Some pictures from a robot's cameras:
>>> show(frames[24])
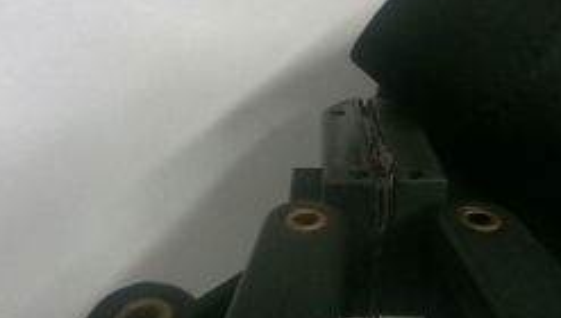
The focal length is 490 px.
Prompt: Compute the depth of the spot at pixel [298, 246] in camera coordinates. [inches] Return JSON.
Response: {"answer_in": 2.7}

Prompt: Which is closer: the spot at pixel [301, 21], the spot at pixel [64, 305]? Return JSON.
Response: {"answer": "spot at pixel [64, 305]"}

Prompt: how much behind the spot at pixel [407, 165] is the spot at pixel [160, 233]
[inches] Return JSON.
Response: {"answer_in": 1.4}

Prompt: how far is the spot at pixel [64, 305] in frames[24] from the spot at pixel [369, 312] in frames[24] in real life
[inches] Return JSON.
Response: {"answer_in": 2.6}

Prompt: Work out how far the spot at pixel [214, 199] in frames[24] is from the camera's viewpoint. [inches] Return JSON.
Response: {"answer_in": 4.9}

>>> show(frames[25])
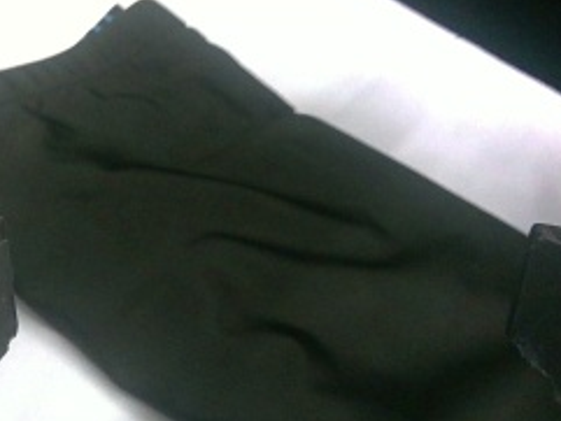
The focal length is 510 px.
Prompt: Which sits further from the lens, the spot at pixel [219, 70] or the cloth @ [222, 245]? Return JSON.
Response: {"answer": "spot at pixel [219, 70]"}

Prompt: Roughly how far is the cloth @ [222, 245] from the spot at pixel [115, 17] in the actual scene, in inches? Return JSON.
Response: {"answer_in": 5.9}

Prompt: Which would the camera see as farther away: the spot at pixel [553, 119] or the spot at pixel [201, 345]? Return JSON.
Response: {"answer": "spot at pixel [553, 119]"}

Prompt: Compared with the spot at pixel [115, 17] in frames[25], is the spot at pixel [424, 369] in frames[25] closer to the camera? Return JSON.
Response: {"answer": true}

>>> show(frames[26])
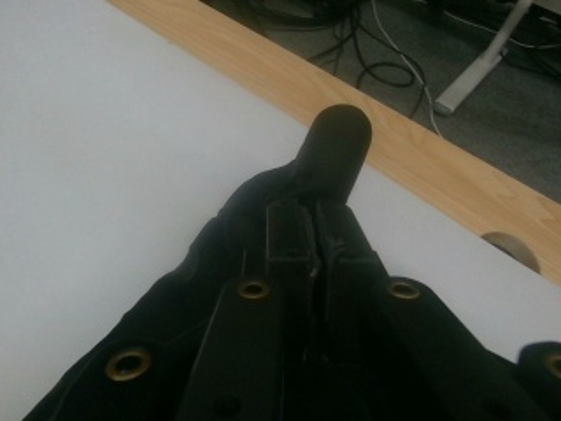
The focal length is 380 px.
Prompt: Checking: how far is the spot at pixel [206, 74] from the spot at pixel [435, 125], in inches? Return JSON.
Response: {"answer_in": 43.7}

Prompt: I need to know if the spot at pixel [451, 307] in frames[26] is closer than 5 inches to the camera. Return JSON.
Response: {"answer": false}

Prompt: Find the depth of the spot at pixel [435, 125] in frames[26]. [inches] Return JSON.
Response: {"answer_in": 50.2}

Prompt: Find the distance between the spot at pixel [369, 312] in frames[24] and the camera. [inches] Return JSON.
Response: {"answer_in": 3.3}

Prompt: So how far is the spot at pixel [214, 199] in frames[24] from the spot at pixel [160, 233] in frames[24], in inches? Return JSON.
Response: {"answer_in": 0.6}

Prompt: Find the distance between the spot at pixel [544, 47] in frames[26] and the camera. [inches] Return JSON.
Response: {"answer_in": 61.0}

